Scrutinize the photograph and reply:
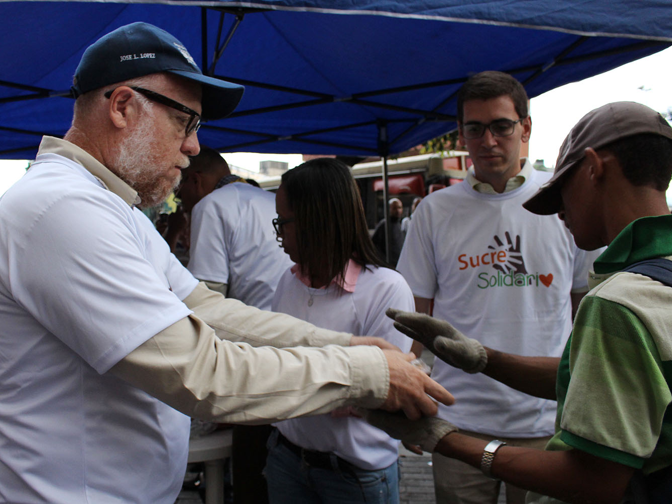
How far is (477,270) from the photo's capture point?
261 cm

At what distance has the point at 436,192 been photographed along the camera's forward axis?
112 inches

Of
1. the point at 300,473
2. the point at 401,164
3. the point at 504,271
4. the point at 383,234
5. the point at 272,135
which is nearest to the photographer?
the point at 300,473

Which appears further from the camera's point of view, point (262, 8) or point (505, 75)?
point (505, 75)

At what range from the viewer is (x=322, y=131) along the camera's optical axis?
573 cm

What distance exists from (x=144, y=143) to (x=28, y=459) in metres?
0.88

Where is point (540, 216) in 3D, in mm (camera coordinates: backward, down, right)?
(-2582, -167, 961)

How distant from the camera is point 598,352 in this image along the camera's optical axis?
1.20 meters

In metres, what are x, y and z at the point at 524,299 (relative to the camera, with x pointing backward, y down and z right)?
(-2.53, 0.22, 0.87)

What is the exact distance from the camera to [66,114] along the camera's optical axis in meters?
5.31

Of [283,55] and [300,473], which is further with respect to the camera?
[283,55]

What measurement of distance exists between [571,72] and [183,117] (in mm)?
3264

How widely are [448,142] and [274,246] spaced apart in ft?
24.3

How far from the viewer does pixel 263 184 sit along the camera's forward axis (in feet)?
48.4

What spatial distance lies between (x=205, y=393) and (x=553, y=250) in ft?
6.18

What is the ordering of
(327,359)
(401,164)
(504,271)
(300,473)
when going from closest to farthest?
1. (327,359)
2. (300,473)
3. (504,271)
4. (401,164)

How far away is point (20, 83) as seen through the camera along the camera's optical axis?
14.1ft

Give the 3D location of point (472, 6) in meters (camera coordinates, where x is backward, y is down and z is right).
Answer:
(-2.35, -1.05, 0.58)

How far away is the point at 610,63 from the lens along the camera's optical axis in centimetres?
355

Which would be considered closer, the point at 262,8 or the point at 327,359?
the point at 327,359

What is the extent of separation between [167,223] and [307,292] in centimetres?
344

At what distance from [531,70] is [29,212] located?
3.71 metres

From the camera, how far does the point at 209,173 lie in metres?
3.79
